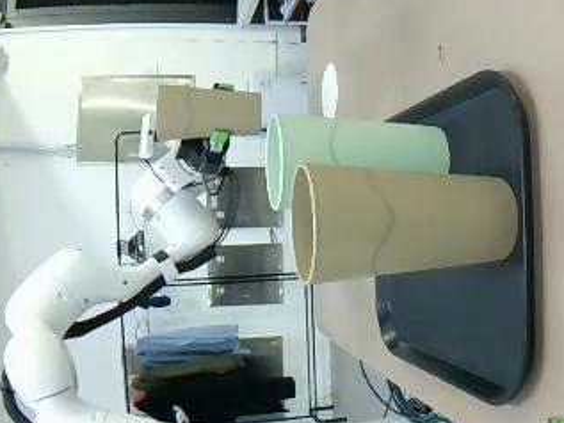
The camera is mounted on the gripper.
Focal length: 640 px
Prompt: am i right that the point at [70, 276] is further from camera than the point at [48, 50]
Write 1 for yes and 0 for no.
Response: 0

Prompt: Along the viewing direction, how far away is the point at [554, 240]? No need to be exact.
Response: 0.4 meters.

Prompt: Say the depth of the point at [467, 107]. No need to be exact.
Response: 0.5 meters.

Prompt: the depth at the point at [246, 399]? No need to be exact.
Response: 4.1 meters.

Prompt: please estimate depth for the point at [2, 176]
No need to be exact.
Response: 4.1 meters.

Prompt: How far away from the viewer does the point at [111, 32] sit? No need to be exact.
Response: 4.4 meters.

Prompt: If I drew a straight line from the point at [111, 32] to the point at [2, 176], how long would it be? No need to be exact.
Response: 1.2 meters.

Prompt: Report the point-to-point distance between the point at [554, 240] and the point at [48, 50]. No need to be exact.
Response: 4.5 meters.

